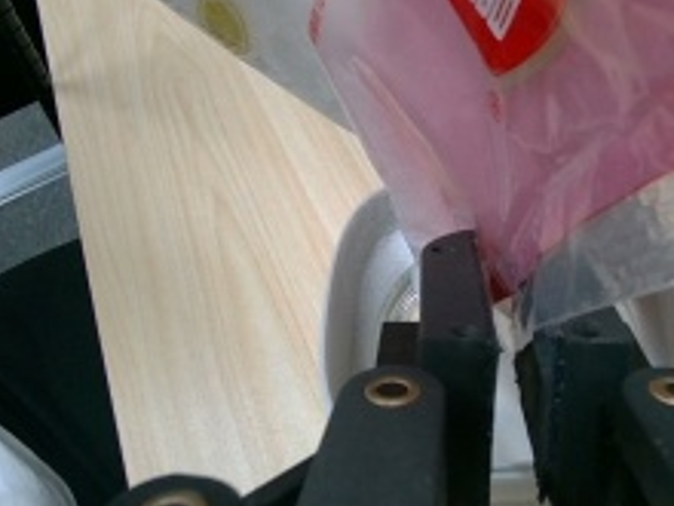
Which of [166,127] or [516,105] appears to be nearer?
[516,105]

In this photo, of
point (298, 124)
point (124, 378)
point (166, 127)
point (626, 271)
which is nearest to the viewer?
point (626, 271)

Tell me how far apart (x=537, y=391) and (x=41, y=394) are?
0.388 m

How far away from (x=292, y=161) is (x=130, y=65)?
15.2 centimetres

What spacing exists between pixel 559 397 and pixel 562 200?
24mm

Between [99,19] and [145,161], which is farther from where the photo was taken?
[99,19]

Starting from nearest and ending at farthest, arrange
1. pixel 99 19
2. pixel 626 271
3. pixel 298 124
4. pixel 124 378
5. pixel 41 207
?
pixel 626 271
pixel 124 378
pixel 298 124
pixel 99 19
pixel 41 207

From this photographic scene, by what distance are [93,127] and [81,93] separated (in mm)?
37

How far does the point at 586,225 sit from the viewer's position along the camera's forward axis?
0.077m

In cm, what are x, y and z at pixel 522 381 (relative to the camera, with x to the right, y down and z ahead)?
(2.5, 1.8, 8.9)

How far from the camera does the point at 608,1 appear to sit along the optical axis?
66 millimetres

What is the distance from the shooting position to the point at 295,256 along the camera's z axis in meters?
0.297

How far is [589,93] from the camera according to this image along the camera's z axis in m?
0.073

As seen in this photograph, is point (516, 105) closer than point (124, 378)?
Yes

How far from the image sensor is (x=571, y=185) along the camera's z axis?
0.079 m

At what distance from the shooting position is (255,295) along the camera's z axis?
291mm

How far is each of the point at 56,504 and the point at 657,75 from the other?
1.263 feet

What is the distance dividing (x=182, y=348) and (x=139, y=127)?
151 mm

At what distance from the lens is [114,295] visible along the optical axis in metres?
0.317

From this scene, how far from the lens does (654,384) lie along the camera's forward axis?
70 mm

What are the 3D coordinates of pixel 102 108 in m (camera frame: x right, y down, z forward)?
(-0.132, -0.083, 0.405)

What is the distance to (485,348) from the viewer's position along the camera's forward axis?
0.078m

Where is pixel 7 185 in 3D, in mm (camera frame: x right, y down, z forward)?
(-644, -135, 1432)
